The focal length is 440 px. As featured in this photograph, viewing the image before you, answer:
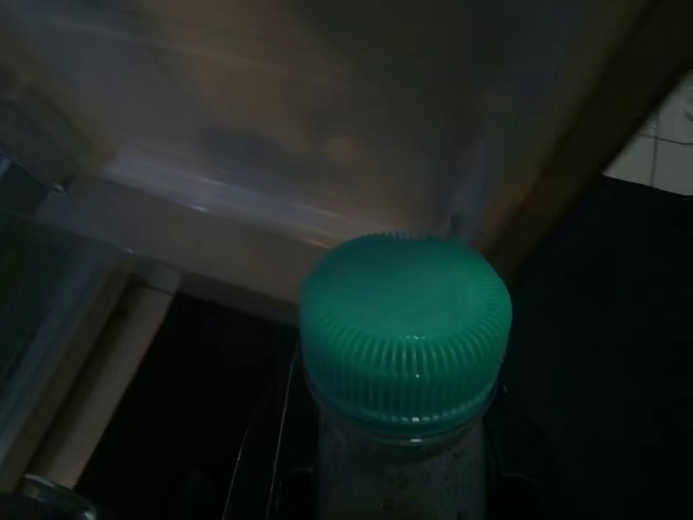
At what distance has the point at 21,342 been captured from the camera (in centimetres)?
47.0

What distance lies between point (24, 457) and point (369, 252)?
582 mm

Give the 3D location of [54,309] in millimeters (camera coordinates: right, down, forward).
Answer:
(-332, 62, 496)

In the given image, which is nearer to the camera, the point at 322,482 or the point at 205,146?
the point at 322,482

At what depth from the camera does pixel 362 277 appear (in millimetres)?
71

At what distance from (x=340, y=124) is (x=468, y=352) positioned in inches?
9.63

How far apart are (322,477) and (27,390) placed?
1.736 feet

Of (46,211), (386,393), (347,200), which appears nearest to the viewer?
(386,393)

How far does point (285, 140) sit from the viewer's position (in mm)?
316

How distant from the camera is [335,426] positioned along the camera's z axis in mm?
66

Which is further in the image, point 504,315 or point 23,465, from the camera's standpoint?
point 23,465

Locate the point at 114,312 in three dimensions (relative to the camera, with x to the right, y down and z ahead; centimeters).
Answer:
(-30.8, 7.6, 57.9)

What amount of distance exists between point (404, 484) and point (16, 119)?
442 mm

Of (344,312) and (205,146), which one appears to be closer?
(344,312)

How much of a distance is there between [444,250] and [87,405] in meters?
0.61

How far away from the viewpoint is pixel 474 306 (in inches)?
2.53

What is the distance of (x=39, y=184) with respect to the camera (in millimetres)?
400

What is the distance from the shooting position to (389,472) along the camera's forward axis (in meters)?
0.07

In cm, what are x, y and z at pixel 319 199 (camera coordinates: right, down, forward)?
(-1.8, -3.8, 30.0)

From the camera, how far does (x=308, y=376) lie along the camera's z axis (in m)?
0.07

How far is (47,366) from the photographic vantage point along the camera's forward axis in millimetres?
480

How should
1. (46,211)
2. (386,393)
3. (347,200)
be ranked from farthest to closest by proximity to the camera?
1. (46,211)
2. (347,200)
3. (386,393)
